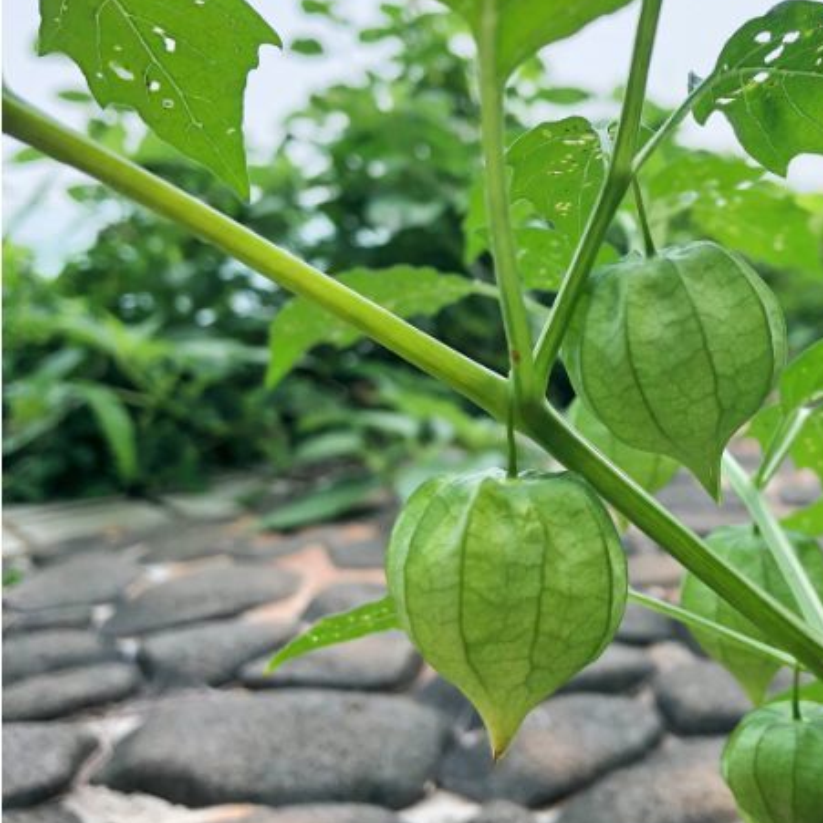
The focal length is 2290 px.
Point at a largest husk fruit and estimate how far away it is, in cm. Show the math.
Location: (506, 586)
Edge pixels: (491, 469), (506, 747)
Apparent size = √((506 - 491)² + (747 - 469)²) = 278 px
Real size ≈ 3.2 cm
Depth = focal length · real size / apparent size = 2290 · 3.2 / 278 = 26.4 cm
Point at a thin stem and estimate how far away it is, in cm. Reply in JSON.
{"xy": [608, 187], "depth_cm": 26.8}
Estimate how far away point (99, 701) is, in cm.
73.9
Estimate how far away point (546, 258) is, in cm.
34.8
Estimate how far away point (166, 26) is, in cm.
29.6
